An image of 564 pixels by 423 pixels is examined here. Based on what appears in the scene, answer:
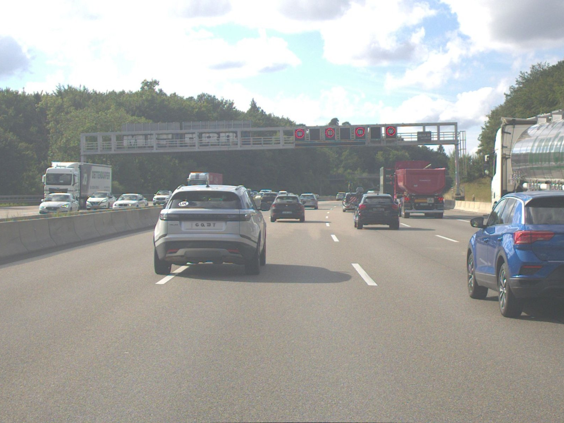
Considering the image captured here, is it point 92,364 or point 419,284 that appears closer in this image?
point 92,364

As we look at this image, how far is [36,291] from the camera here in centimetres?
1810

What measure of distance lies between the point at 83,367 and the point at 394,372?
2668 mm

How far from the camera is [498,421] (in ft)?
26.5

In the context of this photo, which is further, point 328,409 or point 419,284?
point 419,284

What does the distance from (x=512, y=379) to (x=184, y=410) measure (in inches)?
118

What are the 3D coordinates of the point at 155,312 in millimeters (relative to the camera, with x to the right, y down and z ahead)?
(-1576, 1255, 15074)

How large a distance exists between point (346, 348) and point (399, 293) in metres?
6.32

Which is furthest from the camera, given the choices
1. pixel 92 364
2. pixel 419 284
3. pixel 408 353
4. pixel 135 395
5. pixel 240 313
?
pixel 419 284

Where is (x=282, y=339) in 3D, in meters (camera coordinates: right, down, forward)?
(0.01, 1.31, 12.43)

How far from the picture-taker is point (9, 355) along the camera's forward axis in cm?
1119

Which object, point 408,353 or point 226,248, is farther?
point 226,248

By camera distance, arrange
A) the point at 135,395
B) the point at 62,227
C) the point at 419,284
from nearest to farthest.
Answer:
the point at 135,395 < the point at 419,284 < the point at 62,227

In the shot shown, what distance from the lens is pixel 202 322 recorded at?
14.2m

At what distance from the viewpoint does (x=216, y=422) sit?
796 centimetres

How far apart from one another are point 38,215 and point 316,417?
28148 mm

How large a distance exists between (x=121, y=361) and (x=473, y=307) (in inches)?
259

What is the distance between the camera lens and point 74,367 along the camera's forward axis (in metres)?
10.4

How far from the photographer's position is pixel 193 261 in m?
20.2

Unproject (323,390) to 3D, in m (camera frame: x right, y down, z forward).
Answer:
(0.32, 1.38, 9.35)

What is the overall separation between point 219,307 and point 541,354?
17.7 ft

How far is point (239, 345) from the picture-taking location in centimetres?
1203

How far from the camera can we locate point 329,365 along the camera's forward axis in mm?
10735
